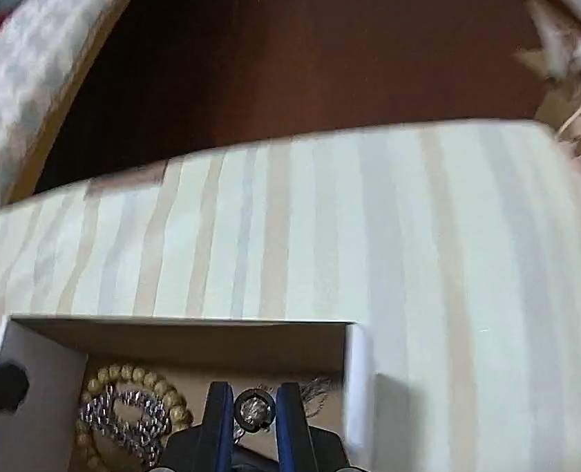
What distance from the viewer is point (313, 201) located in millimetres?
248

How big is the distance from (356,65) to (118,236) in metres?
0.869

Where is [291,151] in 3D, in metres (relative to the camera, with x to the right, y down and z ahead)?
(0.001, -0.054, 0.272)

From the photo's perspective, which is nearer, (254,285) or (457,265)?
(457,265)

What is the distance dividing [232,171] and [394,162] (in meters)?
0.104

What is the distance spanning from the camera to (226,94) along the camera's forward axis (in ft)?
3.424

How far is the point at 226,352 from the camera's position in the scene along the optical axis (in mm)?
178

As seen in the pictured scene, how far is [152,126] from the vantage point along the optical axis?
41.81 inches

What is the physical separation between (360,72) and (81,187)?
2.666 feet

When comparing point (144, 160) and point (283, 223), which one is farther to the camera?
point (144, 160)

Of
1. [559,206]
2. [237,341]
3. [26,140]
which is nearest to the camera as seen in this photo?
[237,341]

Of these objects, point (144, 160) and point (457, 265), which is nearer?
point (457, 265)

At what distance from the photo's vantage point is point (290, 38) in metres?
1.109

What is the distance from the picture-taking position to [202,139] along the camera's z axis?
3.204 ft

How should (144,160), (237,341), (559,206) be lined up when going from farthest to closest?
(144,160) > (559,206) > (237,341)

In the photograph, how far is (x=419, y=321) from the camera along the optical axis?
0.644ft

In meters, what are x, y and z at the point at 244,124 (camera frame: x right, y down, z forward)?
(-0.104, -0.261, 0.968)

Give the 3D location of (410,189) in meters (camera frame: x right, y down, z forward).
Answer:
(0.068, -0.027, 0.234)

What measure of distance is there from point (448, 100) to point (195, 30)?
86.6cm

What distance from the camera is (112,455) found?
0.640 ft

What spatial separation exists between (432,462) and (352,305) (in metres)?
0.086

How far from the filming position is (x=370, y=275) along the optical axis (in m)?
0.215

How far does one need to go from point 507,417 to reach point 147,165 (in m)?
0.967
